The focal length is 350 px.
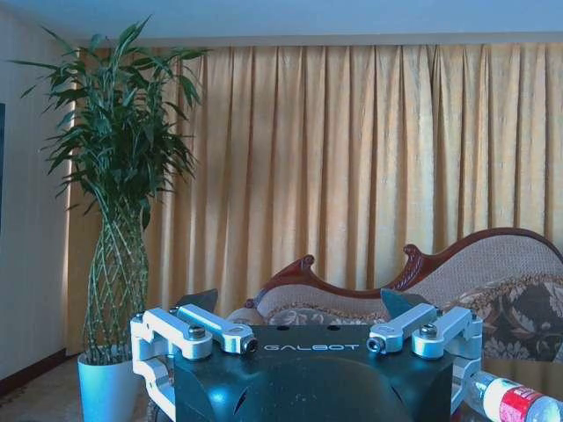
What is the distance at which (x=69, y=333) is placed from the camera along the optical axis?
2569 millimetres

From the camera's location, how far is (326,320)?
1.63 meters

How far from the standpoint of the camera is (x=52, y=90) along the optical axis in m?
1.99

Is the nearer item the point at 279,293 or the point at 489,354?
the point at 489,354

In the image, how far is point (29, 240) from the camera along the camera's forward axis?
7.311ft

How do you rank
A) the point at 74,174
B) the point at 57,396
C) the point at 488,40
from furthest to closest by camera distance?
the point at 488,40 → the point at 57,396 → the point at 74,174

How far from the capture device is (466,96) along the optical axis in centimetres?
240.6

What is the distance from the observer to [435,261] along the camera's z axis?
1875 mm

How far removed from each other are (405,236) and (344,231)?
42.4cm

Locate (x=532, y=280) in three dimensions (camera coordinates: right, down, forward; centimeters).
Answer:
(114.0, 29.2, 156.5)

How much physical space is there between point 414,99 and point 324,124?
646mm

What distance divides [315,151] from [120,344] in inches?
67.16

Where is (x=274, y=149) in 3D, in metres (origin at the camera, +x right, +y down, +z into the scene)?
(-0.063, -0.482, 2.492)

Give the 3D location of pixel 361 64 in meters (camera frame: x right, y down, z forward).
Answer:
(0.557, -1.078, 2.450)

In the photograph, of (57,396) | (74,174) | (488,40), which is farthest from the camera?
(488,40)

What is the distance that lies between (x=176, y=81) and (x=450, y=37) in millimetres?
1936

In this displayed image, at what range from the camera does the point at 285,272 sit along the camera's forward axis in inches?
75.08

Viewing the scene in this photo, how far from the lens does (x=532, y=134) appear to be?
236.0 centimetres

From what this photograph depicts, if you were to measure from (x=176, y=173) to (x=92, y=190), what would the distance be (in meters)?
0.62

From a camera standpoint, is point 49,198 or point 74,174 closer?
point 74,174

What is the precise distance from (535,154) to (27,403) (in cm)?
355.4

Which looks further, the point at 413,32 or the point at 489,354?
the point at 413,32

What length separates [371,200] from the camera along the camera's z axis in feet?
7.96
